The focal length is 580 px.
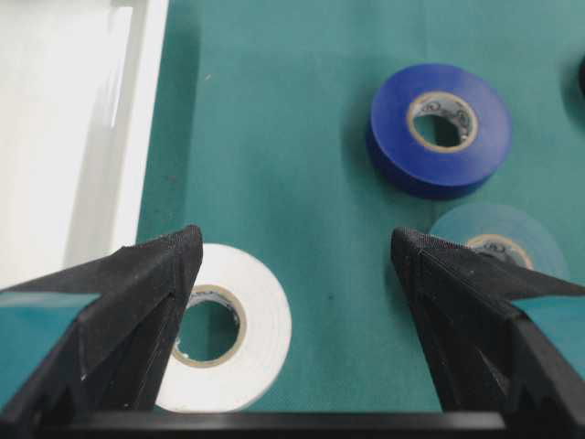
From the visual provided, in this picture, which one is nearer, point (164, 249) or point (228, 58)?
point (164, 249)

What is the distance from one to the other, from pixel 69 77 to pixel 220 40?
8.7 centimetres

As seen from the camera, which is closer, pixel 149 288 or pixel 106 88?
pixel 149 288

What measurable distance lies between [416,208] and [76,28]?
0.707ft

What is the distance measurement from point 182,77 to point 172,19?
0.136 ft

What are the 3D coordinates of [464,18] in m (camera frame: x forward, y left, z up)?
(0.353, -0.111, 0.120)

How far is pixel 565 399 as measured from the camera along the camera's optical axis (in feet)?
0.265

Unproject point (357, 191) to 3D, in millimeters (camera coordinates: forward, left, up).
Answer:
(304, -39, 13)

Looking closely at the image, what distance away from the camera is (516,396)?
91 mm

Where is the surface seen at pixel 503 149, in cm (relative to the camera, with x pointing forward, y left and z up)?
(29.9, -11.3, 3.4)

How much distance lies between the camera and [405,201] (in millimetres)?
303

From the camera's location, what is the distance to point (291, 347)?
0.271m

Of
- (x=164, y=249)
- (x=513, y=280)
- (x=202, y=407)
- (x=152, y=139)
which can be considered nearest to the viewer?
(x=513, y=280)

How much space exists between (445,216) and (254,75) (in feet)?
0.434

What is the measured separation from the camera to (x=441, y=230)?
0.279 m

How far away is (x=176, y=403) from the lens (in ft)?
0.784

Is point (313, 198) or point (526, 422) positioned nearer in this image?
point (526, 422)

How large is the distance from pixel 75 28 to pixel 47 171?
0.091 meters

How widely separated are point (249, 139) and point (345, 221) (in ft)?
0.224

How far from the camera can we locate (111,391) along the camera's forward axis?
126mm

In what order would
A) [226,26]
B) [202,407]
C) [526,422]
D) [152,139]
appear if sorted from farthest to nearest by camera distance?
[226,26], [152,139], [202,407], [526,422]

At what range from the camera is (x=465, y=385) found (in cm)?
12.5

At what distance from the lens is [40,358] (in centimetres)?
8.9
